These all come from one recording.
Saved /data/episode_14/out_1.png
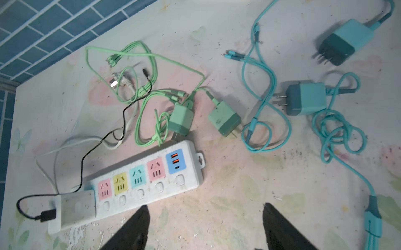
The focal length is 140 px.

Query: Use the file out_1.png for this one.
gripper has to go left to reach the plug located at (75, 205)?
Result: yep
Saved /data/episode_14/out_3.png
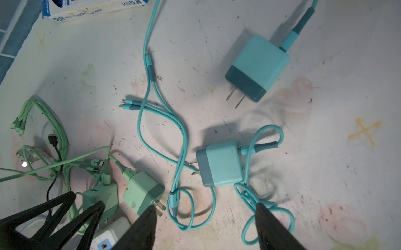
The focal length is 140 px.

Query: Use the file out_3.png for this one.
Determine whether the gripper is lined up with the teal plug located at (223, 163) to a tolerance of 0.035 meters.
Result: yep
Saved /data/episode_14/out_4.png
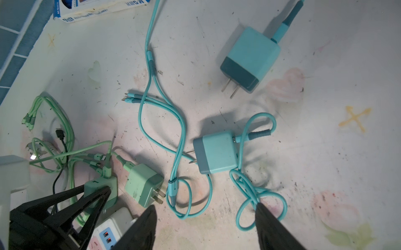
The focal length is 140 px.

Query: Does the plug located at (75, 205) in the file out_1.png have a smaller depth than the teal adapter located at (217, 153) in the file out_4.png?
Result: nope
